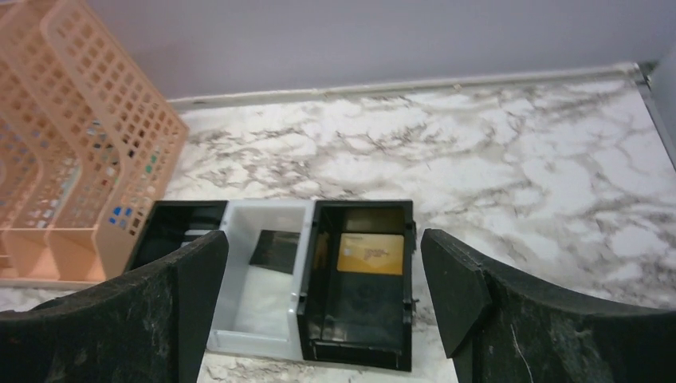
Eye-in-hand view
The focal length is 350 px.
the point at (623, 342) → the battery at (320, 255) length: Battery not found.
estimated 3D distance, the point at (15, 181) to the gold card at (371, 254): 69.5 centimeters.
